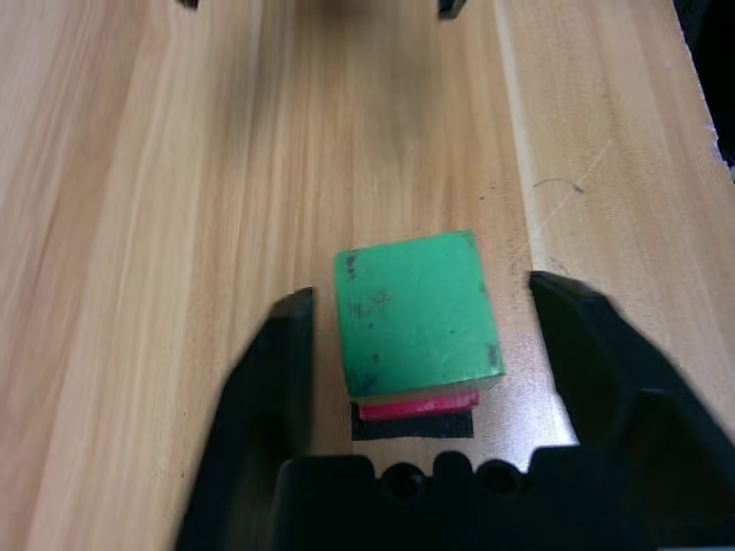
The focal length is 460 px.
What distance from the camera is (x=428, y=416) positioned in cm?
18.3

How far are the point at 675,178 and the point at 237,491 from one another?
0.722 ft

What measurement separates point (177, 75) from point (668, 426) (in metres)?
0.286

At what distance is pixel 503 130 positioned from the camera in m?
0.223

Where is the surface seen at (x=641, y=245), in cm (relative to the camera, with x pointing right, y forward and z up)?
(11.6, 19.2, 1.4)

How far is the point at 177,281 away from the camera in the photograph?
218mm

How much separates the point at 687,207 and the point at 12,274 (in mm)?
324

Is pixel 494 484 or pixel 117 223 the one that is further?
pixel 117 223

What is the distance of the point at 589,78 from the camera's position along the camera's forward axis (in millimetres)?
228

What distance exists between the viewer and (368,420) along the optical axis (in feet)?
0.604

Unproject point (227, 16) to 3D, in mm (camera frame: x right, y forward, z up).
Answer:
(-85, 273, 159)

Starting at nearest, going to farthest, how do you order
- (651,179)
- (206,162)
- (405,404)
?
(405,404) → (651,179) → (206,162)

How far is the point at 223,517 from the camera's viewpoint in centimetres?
6.4

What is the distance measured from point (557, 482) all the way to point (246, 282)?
175 millimetres

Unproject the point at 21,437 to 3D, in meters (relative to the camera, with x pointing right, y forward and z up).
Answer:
(-0.154, 0.199, -0.071)

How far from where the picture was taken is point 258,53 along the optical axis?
10.24 inches

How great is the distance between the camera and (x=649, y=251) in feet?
0.624

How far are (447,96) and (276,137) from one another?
0.301ft

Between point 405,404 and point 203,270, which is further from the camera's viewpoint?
point 203,270

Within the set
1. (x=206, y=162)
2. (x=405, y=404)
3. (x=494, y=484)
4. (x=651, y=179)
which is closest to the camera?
(x=494, y=484)

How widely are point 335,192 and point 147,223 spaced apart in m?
0.099

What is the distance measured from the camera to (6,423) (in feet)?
0.665

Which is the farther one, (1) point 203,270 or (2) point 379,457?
(1) point 203,270
